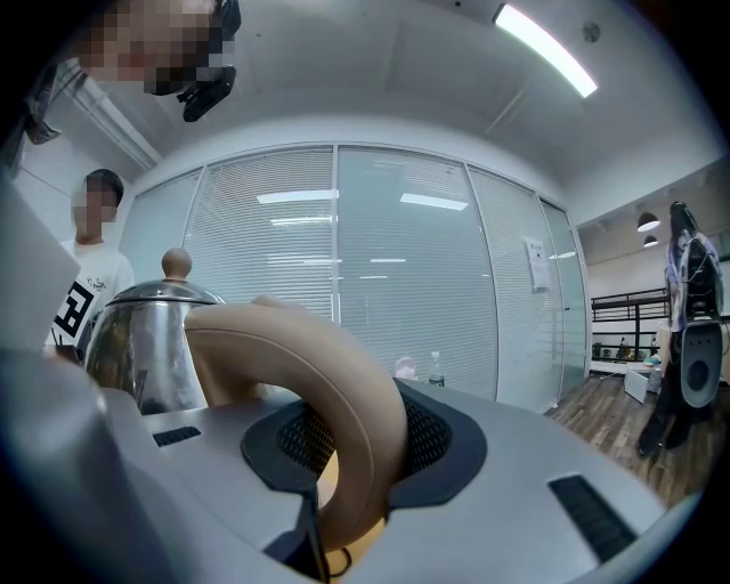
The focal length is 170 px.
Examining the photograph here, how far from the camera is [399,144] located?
3.627 feet

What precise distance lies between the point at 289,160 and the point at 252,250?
0.712 m

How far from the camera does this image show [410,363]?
684mm

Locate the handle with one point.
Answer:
[330,399]

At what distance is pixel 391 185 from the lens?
105.1 centimetres

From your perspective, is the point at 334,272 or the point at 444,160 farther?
the point at 444,160

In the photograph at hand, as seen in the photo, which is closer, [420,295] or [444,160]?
[420,295]

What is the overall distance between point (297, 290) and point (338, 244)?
1.123 feet

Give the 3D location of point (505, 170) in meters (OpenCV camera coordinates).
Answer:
(1.468, -1.280, 1.278)

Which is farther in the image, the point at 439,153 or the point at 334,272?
the point at 439,153

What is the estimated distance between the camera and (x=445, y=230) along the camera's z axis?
41.09 inches

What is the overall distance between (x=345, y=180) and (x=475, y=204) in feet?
3.232

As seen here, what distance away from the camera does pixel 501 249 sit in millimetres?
1088

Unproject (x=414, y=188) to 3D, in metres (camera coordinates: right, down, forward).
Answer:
(0.338, -0.720, 1.068)

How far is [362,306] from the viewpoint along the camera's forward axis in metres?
0.926

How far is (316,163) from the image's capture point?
3.308 feet

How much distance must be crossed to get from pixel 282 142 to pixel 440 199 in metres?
1.270

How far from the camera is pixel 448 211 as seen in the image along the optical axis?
3.511ft
